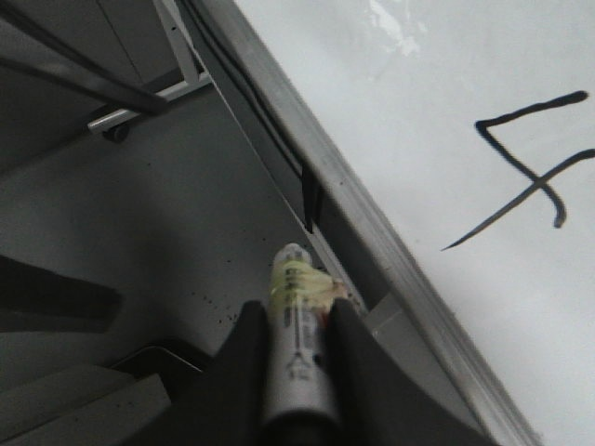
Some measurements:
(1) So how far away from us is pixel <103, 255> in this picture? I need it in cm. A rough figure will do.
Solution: 117 cm
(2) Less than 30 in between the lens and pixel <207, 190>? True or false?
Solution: False
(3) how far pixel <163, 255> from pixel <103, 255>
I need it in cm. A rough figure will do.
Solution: 15 cm
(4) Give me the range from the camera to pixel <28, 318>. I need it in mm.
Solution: 129 mm
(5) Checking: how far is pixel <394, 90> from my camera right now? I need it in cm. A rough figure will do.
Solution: 23 cm
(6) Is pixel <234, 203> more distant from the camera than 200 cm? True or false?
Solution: False
